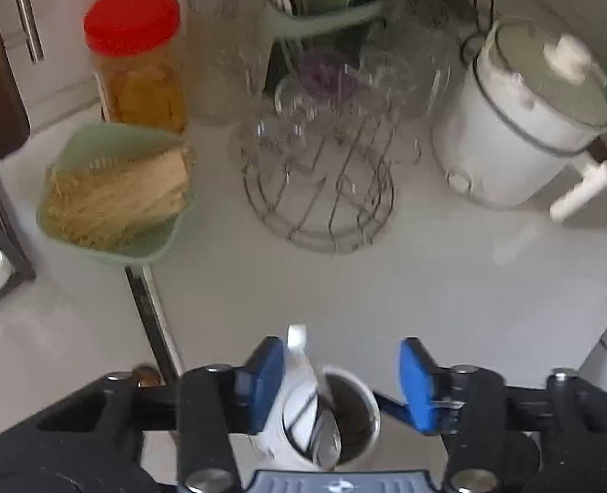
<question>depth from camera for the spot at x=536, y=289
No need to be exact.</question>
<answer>50 centimeters</answer>
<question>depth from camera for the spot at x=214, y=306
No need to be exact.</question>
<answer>42 centimeters</answer>
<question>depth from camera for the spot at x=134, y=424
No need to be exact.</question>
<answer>8 centimeters</answer>
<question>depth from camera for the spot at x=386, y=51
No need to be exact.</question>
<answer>47 centimeters</answer>
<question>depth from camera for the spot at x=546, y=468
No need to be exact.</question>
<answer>6 centimeters</answer>
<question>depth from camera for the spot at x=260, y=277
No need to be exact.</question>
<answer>44 centimeters</answer>
